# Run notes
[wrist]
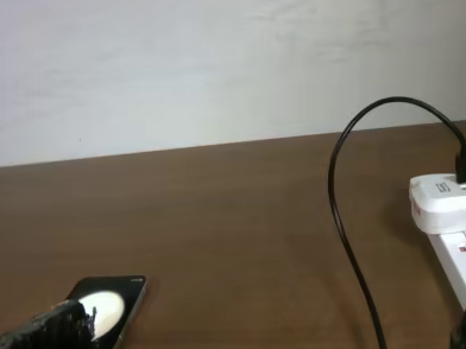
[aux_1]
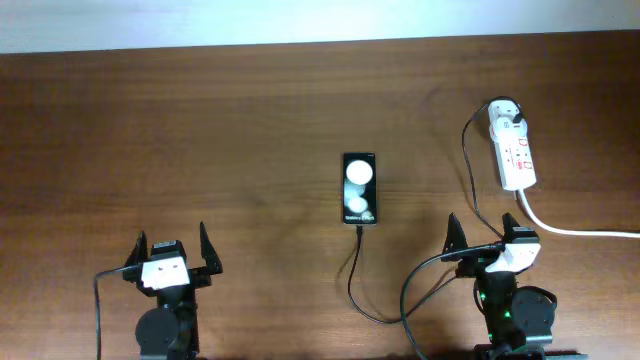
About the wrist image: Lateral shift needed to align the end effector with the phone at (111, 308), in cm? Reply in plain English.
Best guess: 14.2 cm to the left.
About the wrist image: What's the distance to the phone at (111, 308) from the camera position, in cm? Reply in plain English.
32.9 cm, roughly.
